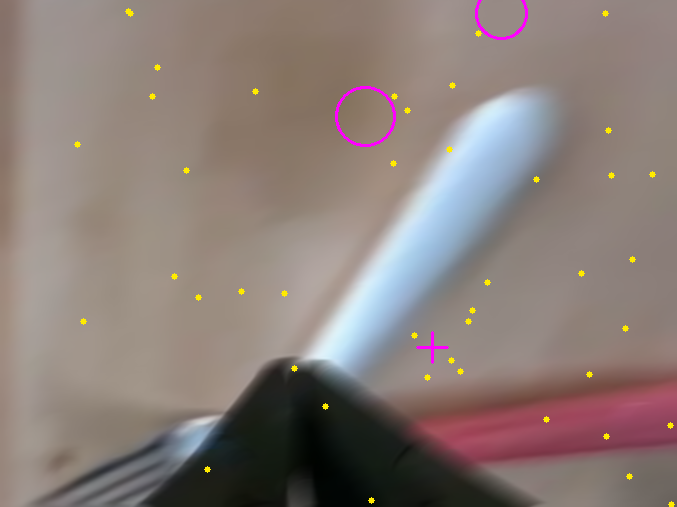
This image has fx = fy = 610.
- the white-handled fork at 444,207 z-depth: 133 mm
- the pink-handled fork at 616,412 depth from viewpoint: 150 mm
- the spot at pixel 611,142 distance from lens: 129 mm
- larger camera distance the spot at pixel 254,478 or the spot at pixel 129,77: the spot at pixel 129,77
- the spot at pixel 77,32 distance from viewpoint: 117 mm
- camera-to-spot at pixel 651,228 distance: 136 mm
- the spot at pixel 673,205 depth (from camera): 134 mm
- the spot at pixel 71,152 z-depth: 126 mm
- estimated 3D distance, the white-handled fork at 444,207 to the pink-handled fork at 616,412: 65 mm
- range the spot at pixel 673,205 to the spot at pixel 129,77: 114 mm
